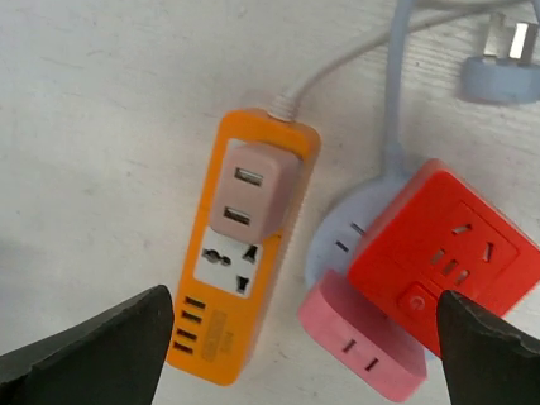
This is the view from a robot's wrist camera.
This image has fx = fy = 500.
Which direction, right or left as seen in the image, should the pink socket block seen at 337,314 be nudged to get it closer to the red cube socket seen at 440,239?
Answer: Right
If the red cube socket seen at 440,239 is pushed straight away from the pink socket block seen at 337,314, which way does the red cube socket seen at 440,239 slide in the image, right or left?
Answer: Right
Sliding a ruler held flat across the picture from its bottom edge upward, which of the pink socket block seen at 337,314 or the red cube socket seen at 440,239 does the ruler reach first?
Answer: The pink socket block
